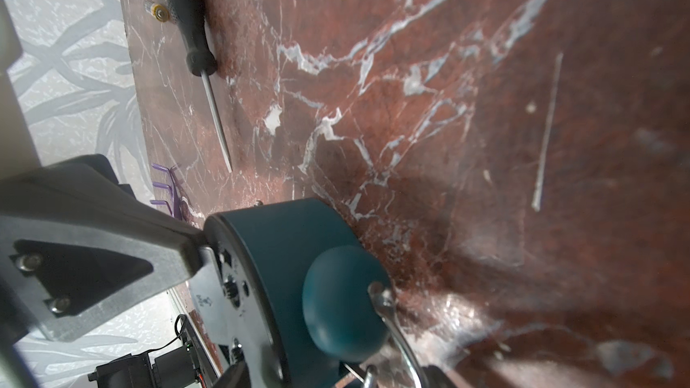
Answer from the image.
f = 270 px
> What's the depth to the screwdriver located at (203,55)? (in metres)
0.204
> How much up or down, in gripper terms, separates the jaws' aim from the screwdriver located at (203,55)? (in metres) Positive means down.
-0.100
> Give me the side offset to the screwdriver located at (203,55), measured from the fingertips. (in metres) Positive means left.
0.098
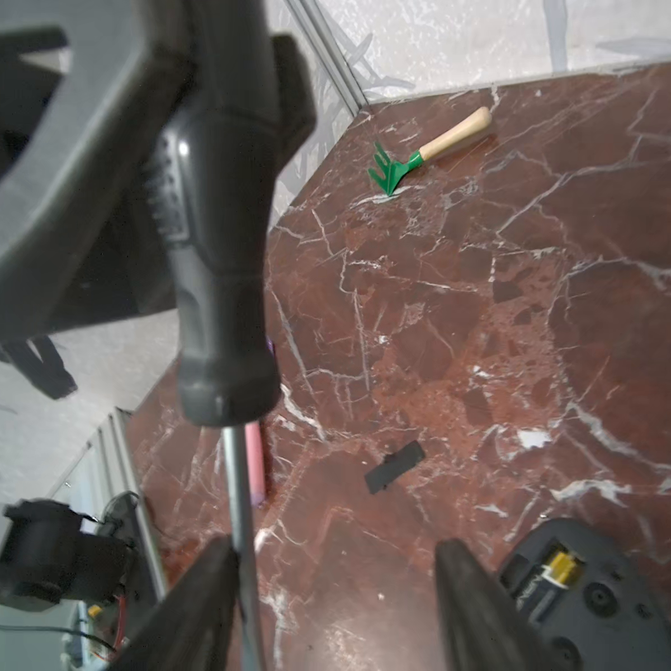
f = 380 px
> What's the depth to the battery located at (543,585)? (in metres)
0.193
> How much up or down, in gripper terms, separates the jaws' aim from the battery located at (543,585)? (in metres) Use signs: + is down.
0.105
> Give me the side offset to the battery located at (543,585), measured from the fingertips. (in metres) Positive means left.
-0.107
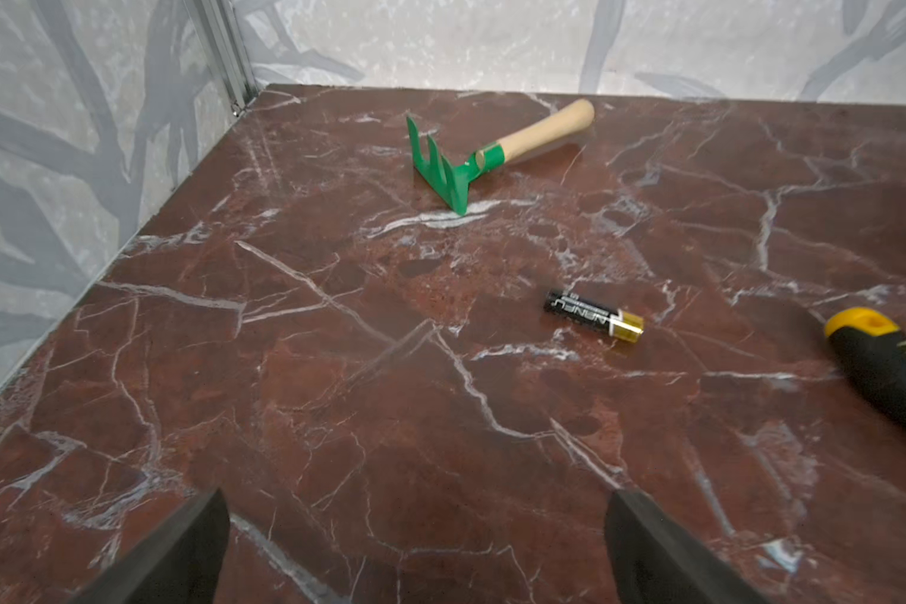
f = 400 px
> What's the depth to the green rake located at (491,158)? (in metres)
0.303
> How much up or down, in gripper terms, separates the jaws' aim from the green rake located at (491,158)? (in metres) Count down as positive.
-0.032
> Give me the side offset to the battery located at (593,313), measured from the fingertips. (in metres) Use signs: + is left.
-0.096
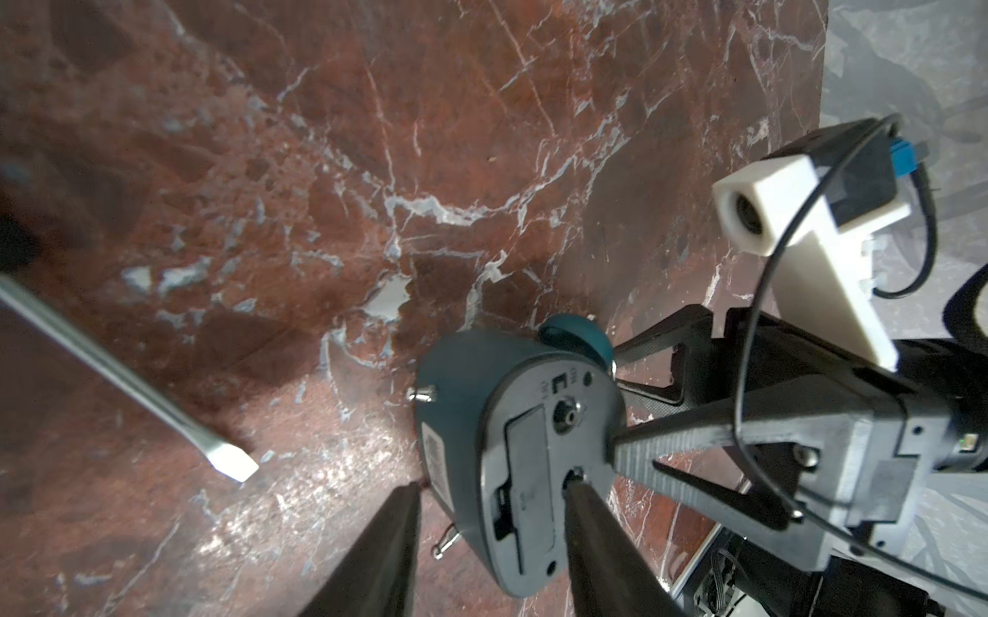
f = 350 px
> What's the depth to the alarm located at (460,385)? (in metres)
0.123
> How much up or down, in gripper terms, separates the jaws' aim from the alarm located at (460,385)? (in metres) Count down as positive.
-0.009
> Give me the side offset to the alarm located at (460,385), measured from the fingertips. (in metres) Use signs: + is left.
0.011
